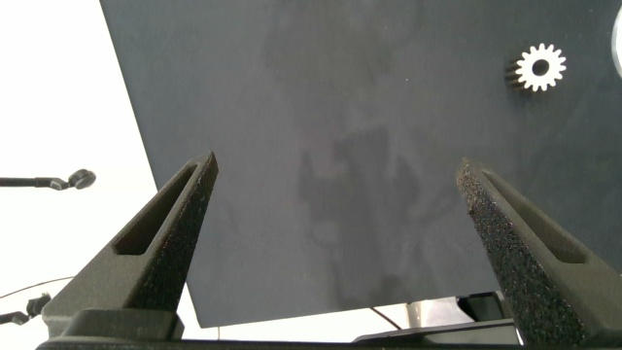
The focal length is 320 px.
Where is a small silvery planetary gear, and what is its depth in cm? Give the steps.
Position in the image: (535, 72)
Opposite edges: (522, 55), (555, 84)
Size in pixels = √((555 − 522)² + (84 − 55)²) = 44 px
Real size ≈ 4.1 cm
Distance = focal length × real size / size in pixels = 320 × 4.1 / 44 = 29.8 cm
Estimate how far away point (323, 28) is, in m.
0.337
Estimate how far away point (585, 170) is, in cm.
32.2
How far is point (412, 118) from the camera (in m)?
0.339
